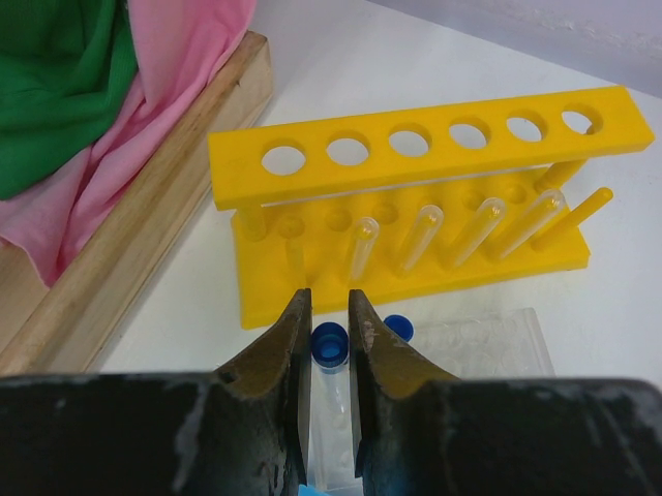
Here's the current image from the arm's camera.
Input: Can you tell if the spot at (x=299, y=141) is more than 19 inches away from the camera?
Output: nope
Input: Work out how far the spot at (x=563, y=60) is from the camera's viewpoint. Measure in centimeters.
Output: 36.7 centimeters
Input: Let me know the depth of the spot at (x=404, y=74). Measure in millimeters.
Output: 343 millimeters
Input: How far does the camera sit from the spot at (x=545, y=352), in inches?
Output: 10.0 inches
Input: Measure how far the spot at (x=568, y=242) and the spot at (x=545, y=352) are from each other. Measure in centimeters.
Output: 7.6 centimeters
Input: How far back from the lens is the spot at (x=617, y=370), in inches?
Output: 10.0 inches
